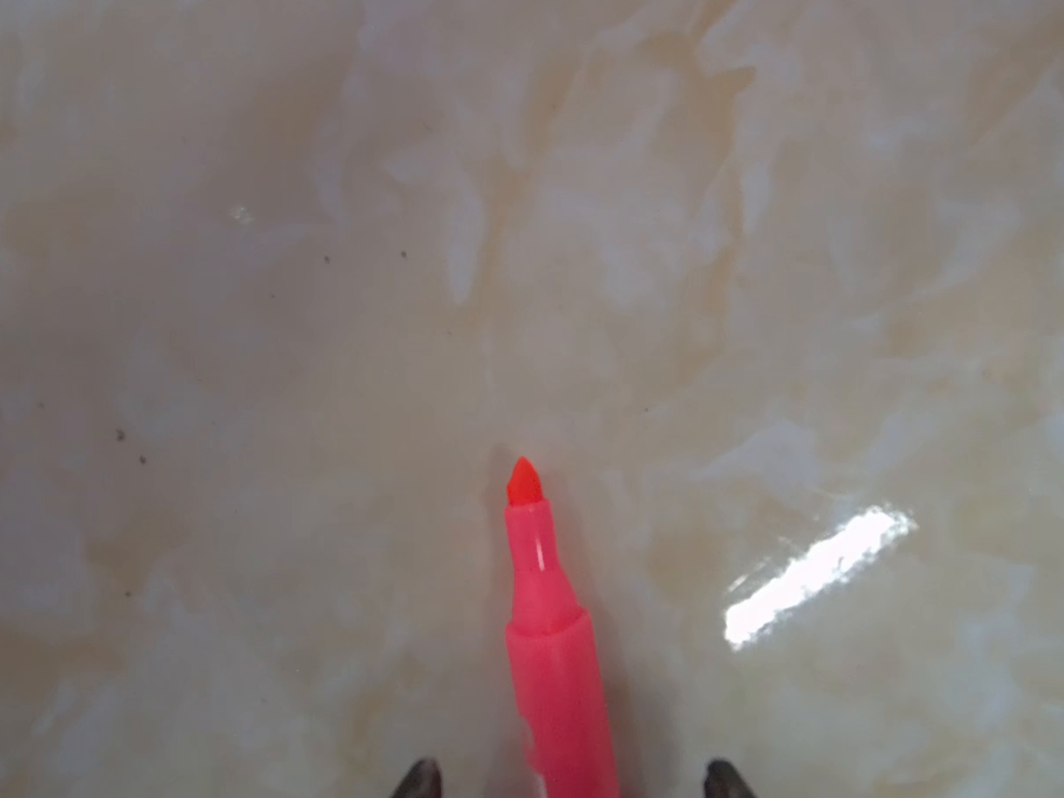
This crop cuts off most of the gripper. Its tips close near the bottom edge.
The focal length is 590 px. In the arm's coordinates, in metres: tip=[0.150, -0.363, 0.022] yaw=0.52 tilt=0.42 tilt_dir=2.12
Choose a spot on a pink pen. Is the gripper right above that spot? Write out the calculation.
Pink pen: pixel (552, 641)
Spot straight below the gripper: (572, 745)
Offset right in the picture: about -0.004 m
Offset up in the picture: about 0.022 m
Picture right, in the arm's axes = (cos(yaw), sin(yaw)) = (cos(0.52), sin(0.52)) = (0.868, 0.497)
Picture up, in the arm's axes = (-sin(yaw), cos(yaw)) = (-0.497, 0.868)
Move = offset right * picture right + offset up * picture up = -0.004 * (0.868, 0.497) + 0.022 * (-0.497, 0.868) = (-0.014, 0.017) m
New position = tip + move = (0.150, -0.363) + (-0.014, 0.017) = (0.136, -0.346) m
Distance to move = sqrt((-0.014)^2 + 0.017^2) = 0.022 m
Lined up (within 0.02 m)? 0.022 >= 0.02, so no
